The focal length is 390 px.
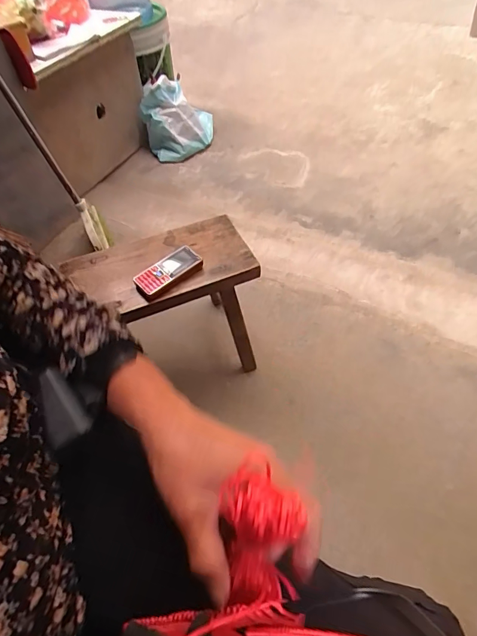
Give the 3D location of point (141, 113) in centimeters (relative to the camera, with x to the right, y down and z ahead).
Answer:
(-38.7, -81.4, 156.1)

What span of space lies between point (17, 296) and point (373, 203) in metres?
1.29

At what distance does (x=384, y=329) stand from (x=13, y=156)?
3.578 feet

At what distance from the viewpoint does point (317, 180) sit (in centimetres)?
152.3

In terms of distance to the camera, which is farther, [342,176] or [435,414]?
[342,176]

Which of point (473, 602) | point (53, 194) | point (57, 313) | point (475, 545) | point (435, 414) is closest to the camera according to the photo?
point (57, 313)

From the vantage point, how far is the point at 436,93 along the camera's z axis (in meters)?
1.79

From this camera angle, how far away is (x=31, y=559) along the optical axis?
0.27m

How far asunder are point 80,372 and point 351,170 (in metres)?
1.52

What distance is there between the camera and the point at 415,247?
126.7cm

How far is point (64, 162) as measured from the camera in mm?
1268

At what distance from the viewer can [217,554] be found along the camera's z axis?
0.25 meters

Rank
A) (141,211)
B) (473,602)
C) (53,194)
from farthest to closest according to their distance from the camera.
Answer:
(141,211) → (53,194) → (473,602)

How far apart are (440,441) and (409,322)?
1.060ft

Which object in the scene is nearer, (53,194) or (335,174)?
(53,194)

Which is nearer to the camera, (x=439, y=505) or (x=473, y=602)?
(x=473, y=602)

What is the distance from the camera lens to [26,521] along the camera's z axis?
0.27 m

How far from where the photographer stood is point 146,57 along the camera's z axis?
1551mm

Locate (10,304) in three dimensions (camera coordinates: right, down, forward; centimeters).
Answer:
(-19.6, -1.2, 33.7)

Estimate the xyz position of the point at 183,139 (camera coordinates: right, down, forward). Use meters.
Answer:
(-0.220, -0.718, 1.576)

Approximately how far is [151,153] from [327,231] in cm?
82.7

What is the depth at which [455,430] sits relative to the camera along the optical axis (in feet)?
2.79

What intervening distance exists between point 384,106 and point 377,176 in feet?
1.63
